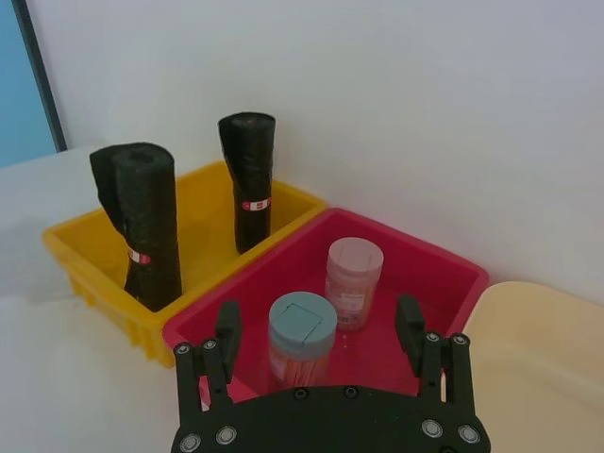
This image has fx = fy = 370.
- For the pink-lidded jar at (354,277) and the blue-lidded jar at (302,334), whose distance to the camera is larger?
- The pink-lidded jar
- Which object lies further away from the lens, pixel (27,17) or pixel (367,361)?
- Pixel (27,17)
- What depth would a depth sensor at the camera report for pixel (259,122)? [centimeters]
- 35.5cm
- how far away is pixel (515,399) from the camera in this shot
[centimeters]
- 30.6cm
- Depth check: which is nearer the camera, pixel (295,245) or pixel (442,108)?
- Pixel (442,108)
